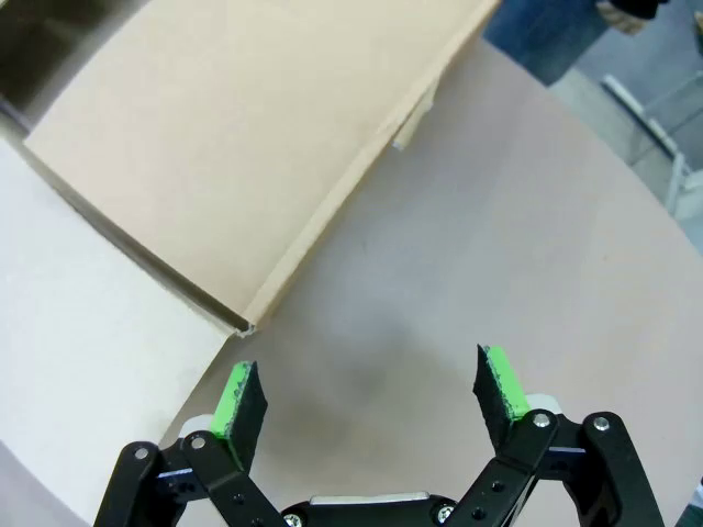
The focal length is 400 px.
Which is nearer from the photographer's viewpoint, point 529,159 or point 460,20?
point 460,20

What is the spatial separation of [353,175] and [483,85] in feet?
0.667

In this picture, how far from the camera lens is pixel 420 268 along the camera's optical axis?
0.847 feet

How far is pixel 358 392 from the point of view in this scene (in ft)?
0.804

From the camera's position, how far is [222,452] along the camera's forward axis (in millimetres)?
92

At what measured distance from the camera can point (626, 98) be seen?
3.943 ft

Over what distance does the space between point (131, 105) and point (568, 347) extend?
0.308 m

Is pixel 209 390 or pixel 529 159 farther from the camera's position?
pixel 529 159

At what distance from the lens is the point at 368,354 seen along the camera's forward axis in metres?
0.248

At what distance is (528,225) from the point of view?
0.892ft

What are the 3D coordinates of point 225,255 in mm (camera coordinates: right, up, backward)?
(-45, 6, -136)

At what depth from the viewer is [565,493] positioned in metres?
0.254

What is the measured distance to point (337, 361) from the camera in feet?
0.805

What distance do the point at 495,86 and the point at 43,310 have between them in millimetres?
331

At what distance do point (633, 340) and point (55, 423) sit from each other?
0.391 metres

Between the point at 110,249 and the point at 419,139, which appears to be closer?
the point at 110,249

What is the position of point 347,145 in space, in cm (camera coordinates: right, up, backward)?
(-0.2, 4.9, -14.8)

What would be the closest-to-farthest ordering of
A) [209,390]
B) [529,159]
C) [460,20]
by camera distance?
[460,20] → [209,390] → [529,159]

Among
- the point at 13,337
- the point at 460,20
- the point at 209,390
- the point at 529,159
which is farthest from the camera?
the point at 529,159

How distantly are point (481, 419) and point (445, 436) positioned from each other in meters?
0.028

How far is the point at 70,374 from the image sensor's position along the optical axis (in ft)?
0.418

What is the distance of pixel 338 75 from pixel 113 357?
5.57 inches

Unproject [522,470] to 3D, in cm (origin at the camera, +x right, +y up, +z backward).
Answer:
(3.9, -4.5, -7.8)
